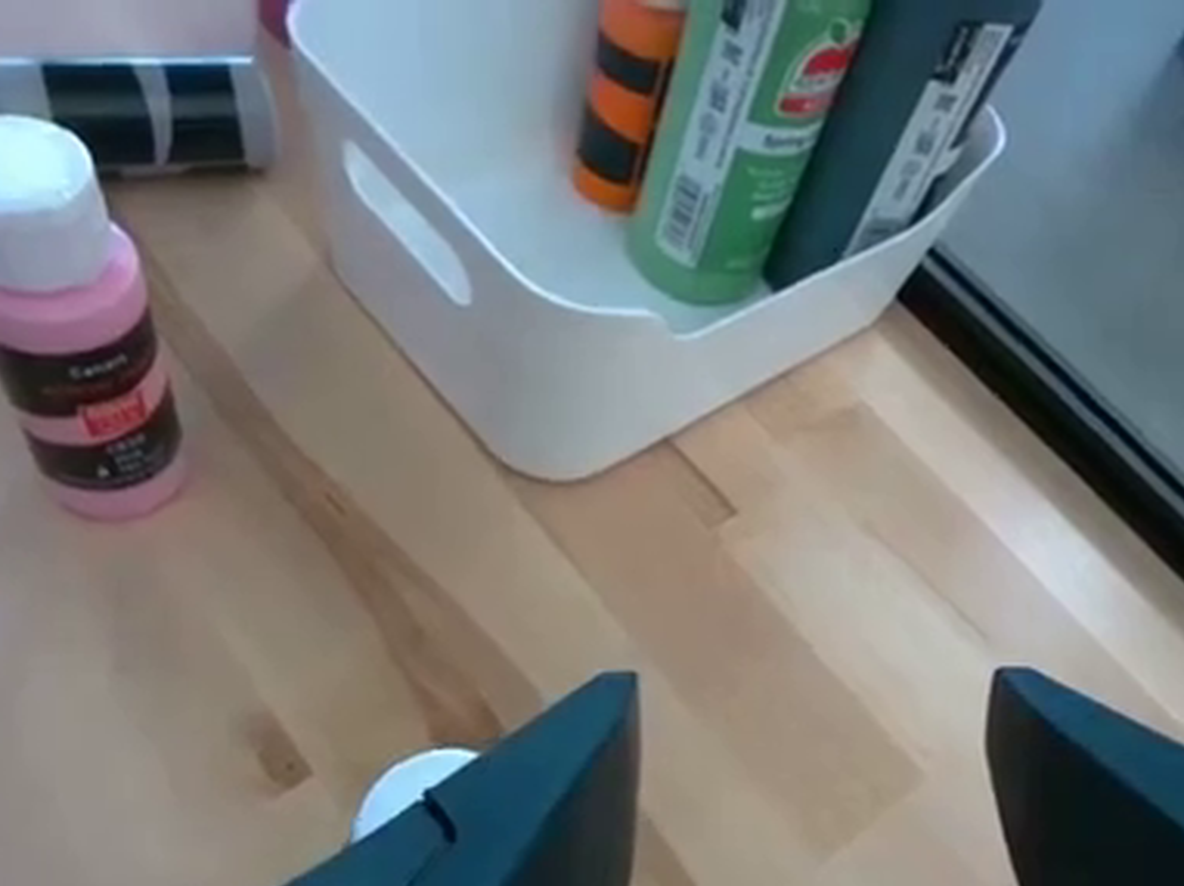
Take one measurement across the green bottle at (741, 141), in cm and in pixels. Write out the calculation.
Physical size ≈ 4.6 cm
Edges: (665, 119), (808, 160)
Size in pixels = √((808 - 665)² + (160 - 119)²) = 149 px
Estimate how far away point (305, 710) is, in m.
0.25
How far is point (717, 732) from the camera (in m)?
0.28
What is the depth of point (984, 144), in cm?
33.0
